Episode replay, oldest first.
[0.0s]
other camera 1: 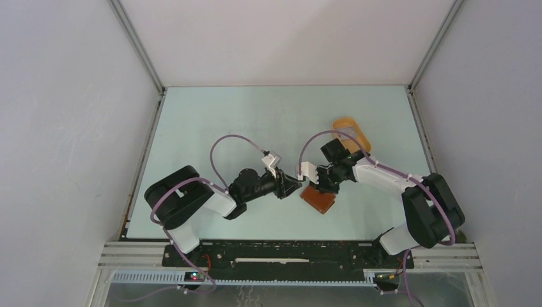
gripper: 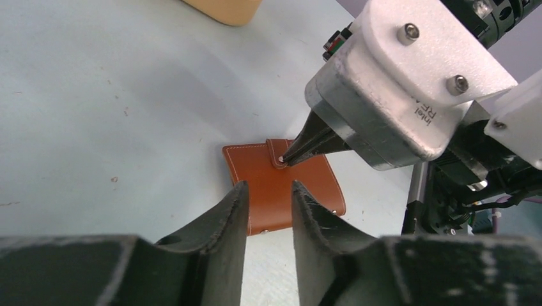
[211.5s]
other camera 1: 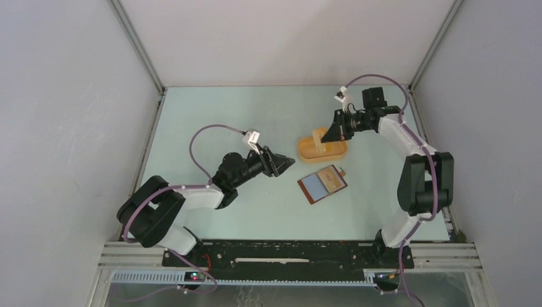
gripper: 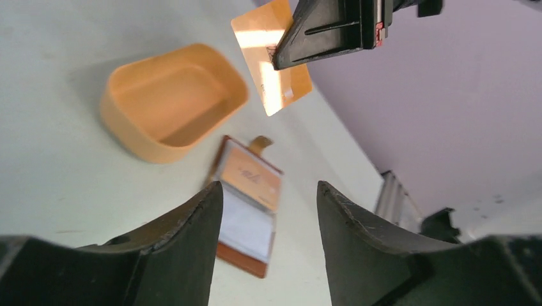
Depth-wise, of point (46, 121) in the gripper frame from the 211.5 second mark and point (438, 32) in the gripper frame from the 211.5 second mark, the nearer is point (46, 121) in the gripper frame from the 211.5 second mark.
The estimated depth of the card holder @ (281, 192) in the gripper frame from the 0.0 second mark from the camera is 23 cm.
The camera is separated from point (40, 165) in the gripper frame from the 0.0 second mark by 17 cm.
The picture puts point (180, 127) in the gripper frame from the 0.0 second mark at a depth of 23 cm.
